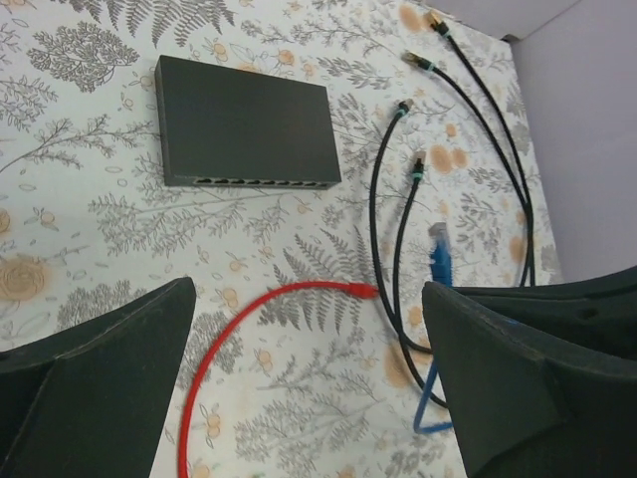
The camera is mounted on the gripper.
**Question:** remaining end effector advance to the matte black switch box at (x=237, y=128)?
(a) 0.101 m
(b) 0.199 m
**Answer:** b

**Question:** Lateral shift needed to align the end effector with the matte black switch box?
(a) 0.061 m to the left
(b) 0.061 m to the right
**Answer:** a

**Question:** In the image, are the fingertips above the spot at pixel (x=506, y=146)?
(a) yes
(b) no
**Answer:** b

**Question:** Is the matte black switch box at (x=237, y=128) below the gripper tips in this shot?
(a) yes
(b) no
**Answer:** b

